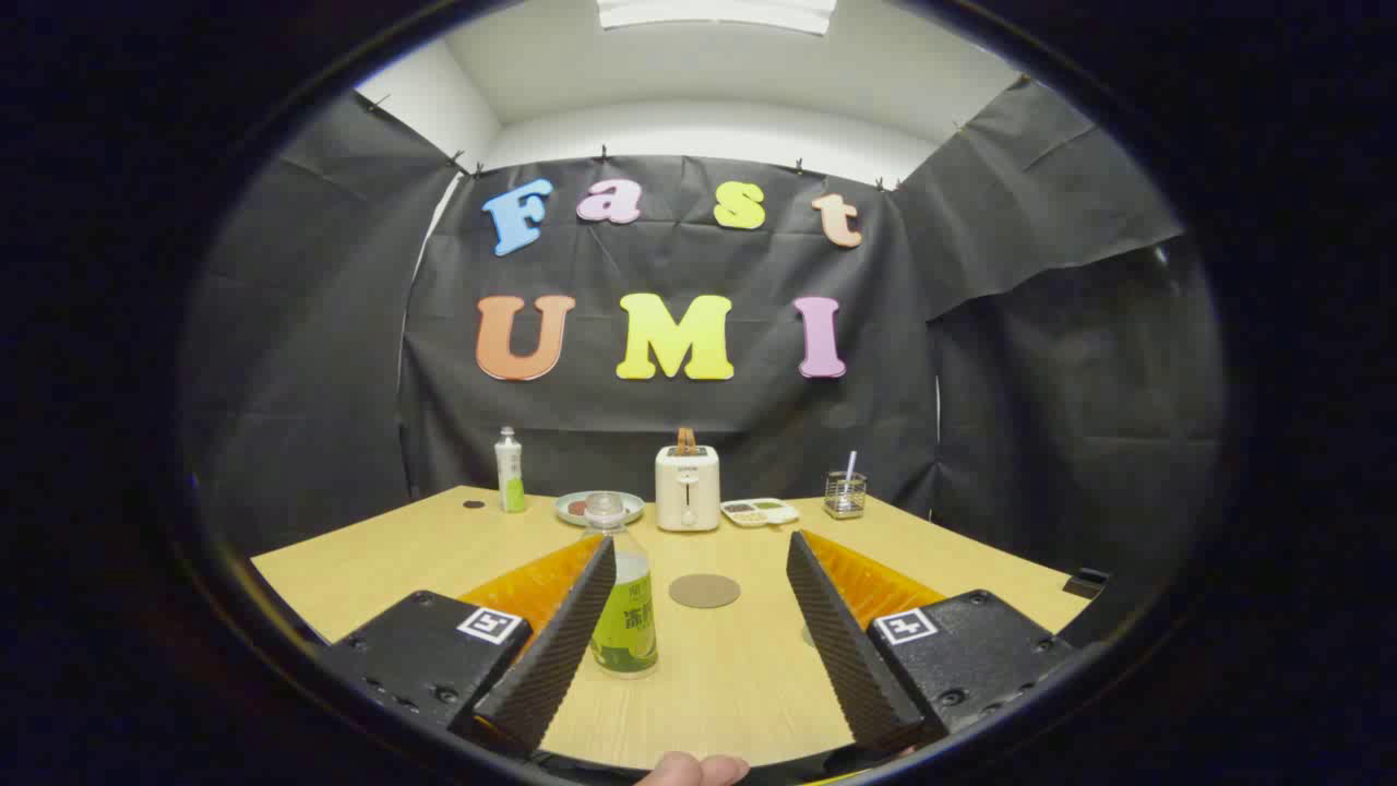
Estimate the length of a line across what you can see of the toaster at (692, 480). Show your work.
Actual size: about 11.7 cm
Edge pixels: (655, 480), (718, 480)
Apparent size = 718 - 655 = 63 px
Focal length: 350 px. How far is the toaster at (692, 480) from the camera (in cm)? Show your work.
Distance from the camera = focal length * actual size / apparent size = 350 * 11.7 / 63 = 65.0 cm
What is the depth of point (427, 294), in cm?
80.0
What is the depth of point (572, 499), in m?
0.722
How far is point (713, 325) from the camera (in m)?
1.005
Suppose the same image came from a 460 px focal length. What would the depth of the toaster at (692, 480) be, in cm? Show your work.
Distance from the camera = focal length * actual size / apparent size = 460 * 11.7 / 63 = 85.4 cm
